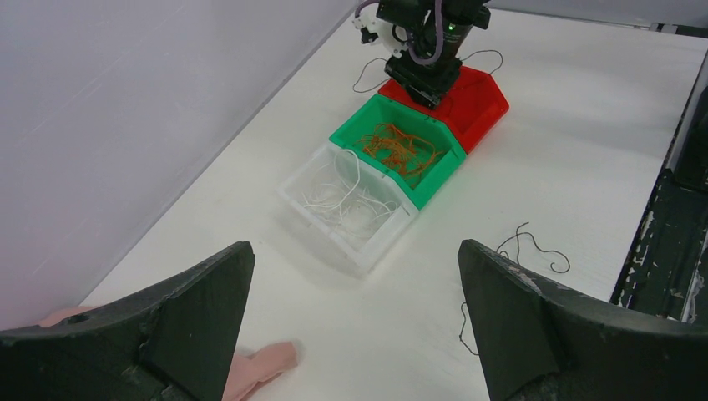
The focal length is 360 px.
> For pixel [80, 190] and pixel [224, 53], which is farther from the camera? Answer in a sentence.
Pixel [224, 53] is further away.
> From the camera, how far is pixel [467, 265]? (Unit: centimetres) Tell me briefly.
Close to 13.6 cm.
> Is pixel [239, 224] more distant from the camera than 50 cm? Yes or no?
yes
